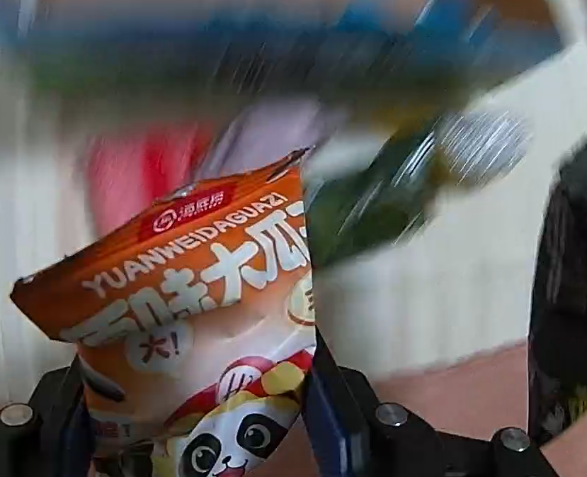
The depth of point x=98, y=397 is 3.1in.
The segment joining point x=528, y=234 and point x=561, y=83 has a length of 8.1in.
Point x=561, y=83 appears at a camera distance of 17.8in.
